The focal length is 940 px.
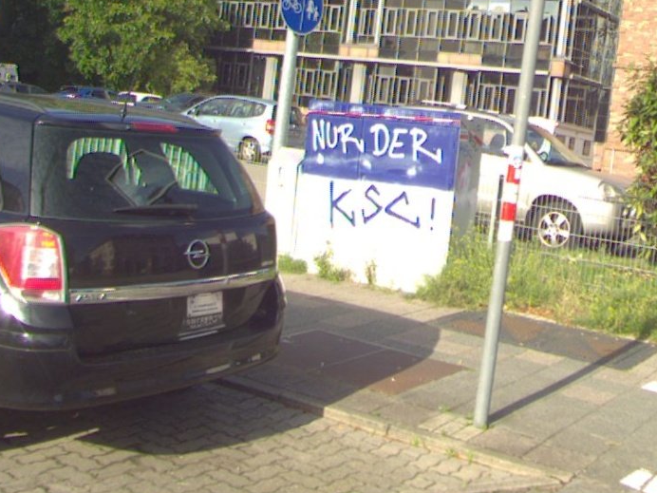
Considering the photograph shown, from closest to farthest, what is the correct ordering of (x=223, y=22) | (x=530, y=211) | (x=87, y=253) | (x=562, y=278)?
(x=87, y=253), (x=530, y=211), (x=562, y=278), (x=223, y=22)

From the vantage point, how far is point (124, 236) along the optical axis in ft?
12.9

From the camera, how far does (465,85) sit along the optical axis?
5064 centimetres

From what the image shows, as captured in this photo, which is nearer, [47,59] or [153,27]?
[153,27]

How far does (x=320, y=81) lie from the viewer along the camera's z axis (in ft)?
187

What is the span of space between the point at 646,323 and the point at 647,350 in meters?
0.47

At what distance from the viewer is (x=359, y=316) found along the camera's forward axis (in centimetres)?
737

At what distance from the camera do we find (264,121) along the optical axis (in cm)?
2235

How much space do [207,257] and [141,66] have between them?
163 feet

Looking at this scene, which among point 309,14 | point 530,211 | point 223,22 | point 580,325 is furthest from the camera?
point 223,22

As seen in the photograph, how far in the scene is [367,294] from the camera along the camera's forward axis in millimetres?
8390

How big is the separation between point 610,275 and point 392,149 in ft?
7.88

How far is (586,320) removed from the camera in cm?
764

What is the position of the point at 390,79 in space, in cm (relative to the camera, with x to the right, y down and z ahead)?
(366, -929, 5351)

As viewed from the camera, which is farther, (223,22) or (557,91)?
(223,22)

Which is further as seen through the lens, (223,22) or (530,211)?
(223,22)

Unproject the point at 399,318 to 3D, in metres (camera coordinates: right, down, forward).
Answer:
(0.57, 0.54, 7.39)

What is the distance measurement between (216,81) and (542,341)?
5075cm

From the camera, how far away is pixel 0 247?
396cm

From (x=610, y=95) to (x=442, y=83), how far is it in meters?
9.42

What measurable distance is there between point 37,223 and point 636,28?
44774mm

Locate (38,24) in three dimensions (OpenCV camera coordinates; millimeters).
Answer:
(-17392, -13116, 59385)

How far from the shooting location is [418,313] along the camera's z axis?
301 inches
